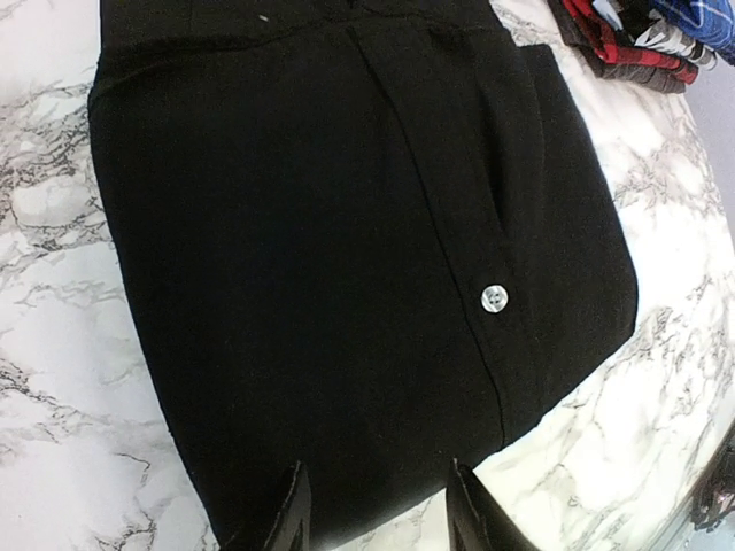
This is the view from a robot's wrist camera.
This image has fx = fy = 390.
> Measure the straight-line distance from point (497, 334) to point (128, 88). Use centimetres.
17.7 centimetres
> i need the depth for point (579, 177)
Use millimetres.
199 millimetres
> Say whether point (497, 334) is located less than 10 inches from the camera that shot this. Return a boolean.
True
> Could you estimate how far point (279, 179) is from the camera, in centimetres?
13.9 centimetres
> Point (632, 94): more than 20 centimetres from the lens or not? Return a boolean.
True
